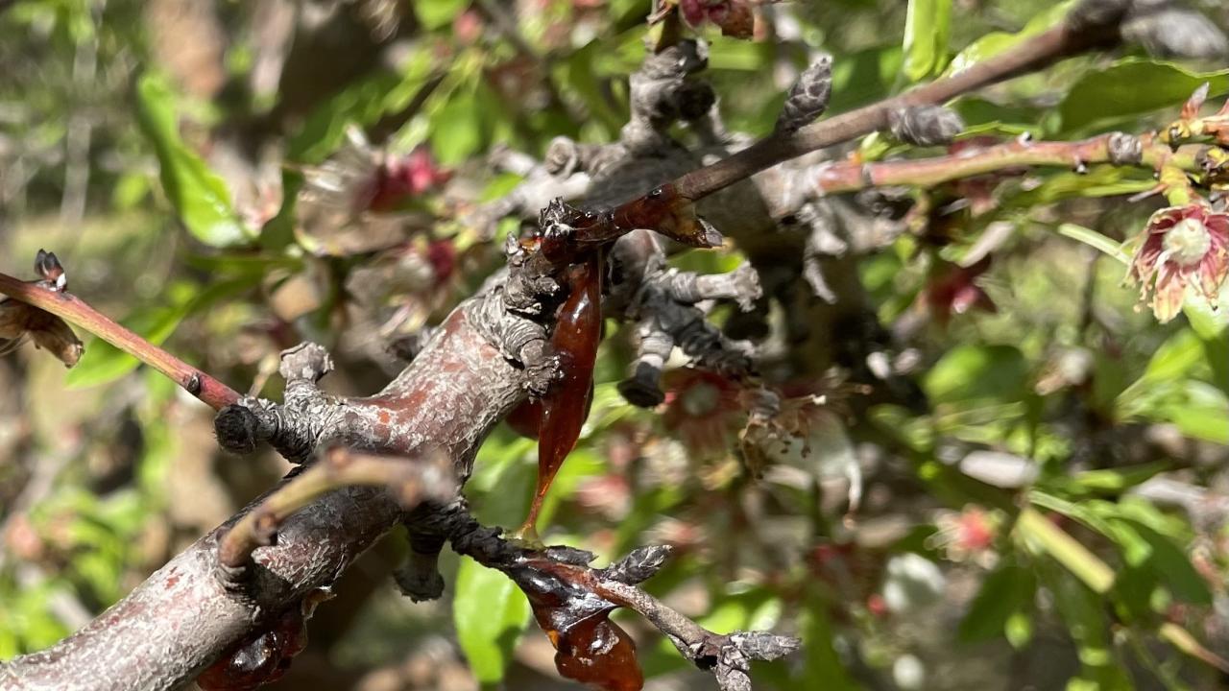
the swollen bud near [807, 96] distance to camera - 19.2 cm.
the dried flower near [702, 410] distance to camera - 25.8 cm.
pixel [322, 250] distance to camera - 28.7 cm.
